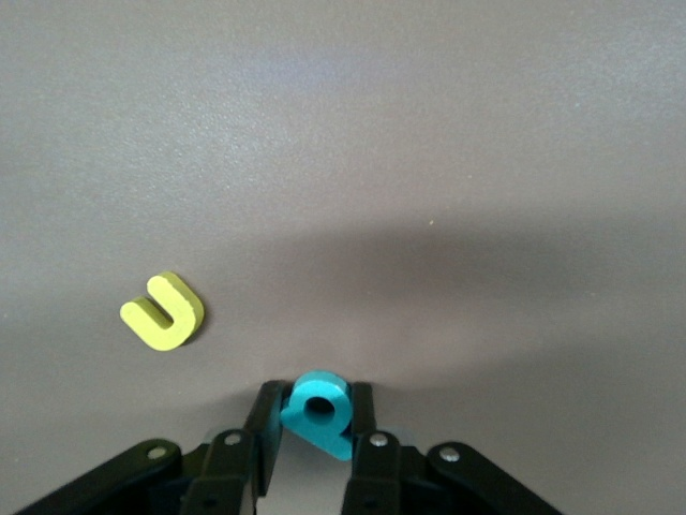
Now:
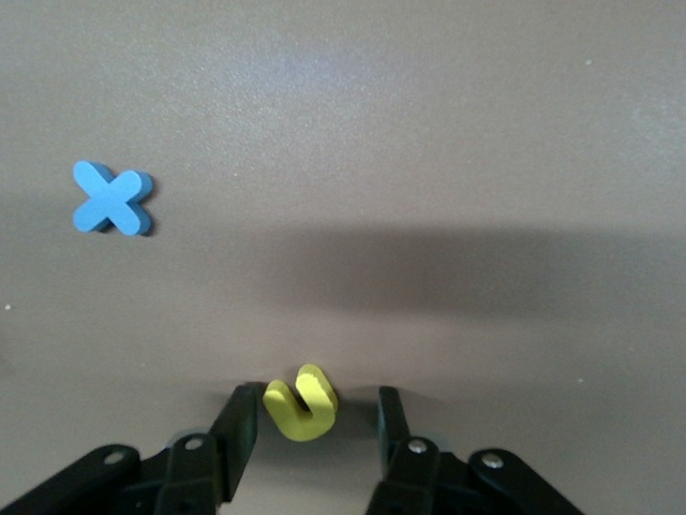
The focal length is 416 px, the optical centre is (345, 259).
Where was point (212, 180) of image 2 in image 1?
[26, 111]
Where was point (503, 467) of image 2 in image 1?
on the gripper
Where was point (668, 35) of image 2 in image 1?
out of view
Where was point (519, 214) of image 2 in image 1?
[321, 70]
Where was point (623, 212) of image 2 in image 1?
[420, 44]
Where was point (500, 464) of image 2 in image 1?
on the gripper
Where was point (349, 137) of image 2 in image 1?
[143, 37]
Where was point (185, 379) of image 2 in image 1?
[53, 319]
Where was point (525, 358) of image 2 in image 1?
[371, 214]
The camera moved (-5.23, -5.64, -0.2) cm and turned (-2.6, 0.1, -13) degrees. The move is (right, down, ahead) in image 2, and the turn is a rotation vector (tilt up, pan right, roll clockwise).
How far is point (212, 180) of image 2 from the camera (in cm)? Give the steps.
In image 1: (26, 111)
Lens distortion: small
With the camera's turn undone = (26, 111) rotated by (2.6, -0.1, 13) degrees = (63, 19)
Shift in y = 19 - 180 = -161 px
Pixels from centre = 19 - 259 = -240 px
Depth = (focal length × move down - pixels from centre × move ahead) / shift = (416 × (-5.64) - (-240) × (-0.2)) / (-161) = (-2346.24 - 48) / (-161) = -2394.24 / (-161) = 14.9 cm
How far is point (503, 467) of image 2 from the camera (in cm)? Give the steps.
In image 1: it moves with the camera, so can't triangulate
Estimated depth ≈ 10.3 cm
